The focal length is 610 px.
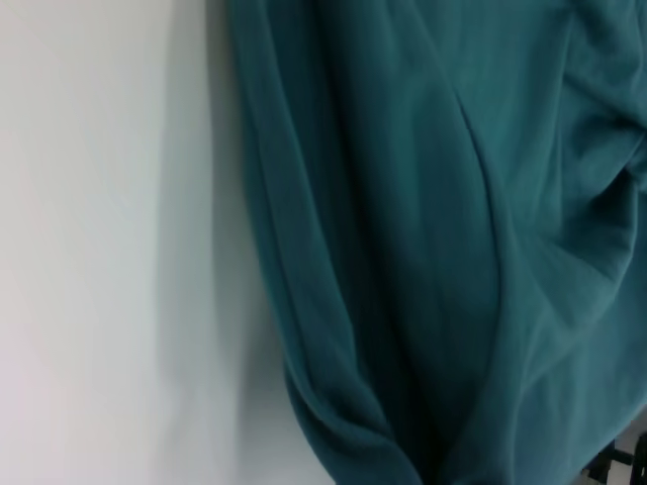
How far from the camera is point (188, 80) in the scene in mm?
147

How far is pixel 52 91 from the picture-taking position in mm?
124

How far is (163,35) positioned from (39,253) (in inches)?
2.19

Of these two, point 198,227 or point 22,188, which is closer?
point 22,188

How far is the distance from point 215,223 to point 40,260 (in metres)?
0.04

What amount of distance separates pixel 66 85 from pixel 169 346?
65 mm

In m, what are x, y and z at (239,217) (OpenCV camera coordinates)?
(-0.021, -0.008, 0.165)

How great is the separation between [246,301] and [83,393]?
49 mm

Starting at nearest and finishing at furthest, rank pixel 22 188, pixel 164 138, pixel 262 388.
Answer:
pixel 22 188
pixel 164 138
pixel 262 388

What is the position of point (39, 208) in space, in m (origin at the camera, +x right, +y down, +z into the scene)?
(-0.056, -0.008, 0.125)

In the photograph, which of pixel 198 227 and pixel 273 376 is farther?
pixel 273 376

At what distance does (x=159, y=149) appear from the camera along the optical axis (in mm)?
144

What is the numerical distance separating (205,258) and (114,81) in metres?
0.05

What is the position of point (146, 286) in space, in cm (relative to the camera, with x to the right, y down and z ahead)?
(-4.0, 0.9, 14.6)

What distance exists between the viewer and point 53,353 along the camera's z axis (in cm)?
13.1

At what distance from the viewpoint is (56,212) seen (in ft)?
0.42

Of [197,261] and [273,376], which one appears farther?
[273,376]

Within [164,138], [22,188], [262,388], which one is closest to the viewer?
[22,188]

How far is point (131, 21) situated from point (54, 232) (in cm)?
4.9

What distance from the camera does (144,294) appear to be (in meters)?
0.15

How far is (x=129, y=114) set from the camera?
13.7 centimetres

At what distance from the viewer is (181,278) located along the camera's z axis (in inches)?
6.04

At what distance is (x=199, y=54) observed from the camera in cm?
14.9
